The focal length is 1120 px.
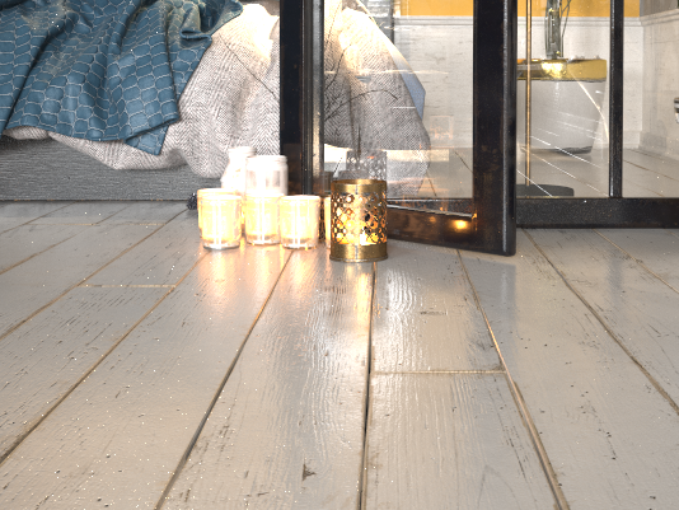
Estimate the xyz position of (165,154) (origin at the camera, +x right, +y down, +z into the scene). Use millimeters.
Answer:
(-431, -252, 2839)

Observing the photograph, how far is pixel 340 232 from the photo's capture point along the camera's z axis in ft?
6.69

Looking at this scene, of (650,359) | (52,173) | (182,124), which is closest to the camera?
(650,359)

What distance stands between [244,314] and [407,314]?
0.23 metres

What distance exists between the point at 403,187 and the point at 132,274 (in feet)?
1.85

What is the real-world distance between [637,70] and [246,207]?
2.97 ft

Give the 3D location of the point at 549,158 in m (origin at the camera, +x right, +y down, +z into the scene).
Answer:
(0.46, -0.21, 2.44)

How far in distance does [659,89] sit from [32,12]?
1666 mm

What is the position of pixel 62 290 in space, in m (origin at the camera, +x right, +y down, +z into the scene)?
(-0.43, 0.05, 1.81)

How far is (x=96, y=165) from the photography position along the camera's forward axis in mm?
2982

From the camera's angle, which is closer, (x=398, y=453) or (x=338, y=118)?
(x=398, y=453)

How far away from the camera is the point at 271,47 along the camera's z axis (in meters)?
2.96

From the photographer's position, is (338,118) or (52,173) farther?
(52,173)

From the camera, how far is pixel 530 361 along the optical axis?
52.7 inches

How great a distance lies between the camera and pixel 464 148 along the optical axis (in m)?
2.08

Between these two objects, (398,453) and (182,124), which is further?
(182,124)

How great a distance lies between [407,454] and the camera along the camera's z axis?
1.04 meters

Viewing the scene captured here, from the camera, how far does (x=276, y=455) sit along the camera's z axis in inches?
41.1

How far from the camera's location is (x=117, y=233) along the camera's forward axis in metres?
2.43

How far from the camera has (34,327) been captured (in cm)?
156

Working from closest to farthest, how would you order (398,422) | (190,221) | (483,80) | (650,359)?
(398,422) < (650,359) < (483,80) < (190,221)

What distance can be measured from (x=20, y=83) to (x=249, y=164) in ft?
2.76

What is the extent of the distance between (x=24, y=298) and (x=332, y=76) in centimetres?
85
